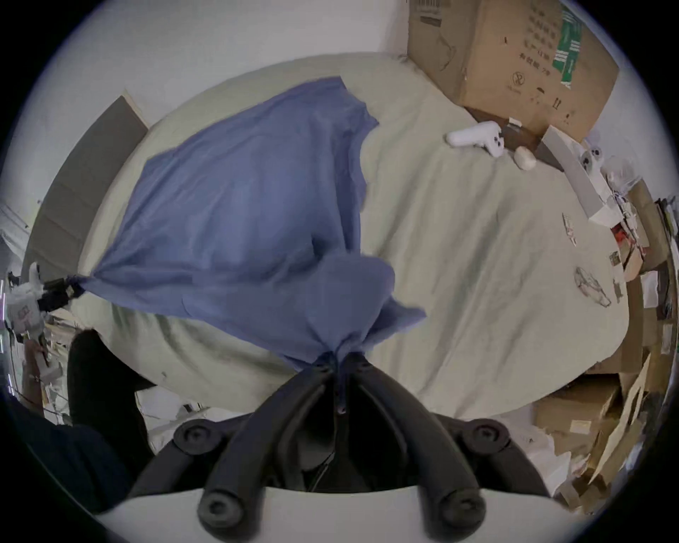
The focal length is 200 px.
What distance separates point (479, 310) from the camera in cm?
19.4

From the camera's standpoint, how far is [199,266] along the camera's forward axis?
0.224m

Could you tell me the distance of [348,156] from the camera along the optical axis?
26.5 cm

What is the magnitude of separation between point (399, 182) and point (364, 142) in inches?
4.12

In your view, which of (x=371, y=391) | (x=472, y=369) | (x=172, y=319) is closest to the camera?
(x=371, y=391)

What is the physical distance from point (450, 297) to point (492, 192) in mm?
205

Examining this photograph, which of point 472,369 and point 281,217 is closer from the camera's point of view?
point 472,369

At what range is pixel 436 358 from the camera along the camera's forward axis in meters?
0.180

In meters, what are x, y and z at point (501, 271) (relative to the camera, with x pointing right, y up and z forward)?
(0.210, 0.001, 0.205)

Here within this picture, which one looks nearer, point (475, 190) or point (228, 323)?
point (228, 323)

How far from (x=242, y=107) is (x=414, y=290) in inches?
24.53

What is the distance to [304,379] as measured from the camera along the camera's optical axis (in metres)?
0.078

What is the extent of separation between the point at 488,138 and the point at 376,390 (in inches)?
17.28

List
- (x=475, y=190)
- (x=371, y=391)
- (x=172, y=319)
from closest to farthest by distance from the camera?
1. (x=371, y=391)
2. (x=172, y=319)
3. (x=475, y=190)

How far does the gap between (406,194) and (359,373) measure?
9.06 inches

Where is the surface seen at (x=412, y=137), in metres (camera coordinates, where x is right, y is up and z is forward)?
(0.126, 0.233, 0.282)

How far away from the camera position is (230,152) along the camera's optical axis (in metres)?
0.287

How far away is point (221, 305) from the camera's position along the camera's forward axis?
0.199 metres

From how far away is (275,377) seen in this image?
0.184 metres

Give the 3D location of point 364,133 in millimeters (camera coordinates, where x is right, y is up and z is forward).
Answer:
(43, 236, 288)

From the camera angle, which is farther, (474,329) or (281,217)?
(281,217)

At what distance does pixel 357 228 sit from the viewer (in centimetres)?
22.7

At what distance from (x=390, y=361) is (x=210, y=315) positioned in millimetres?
201
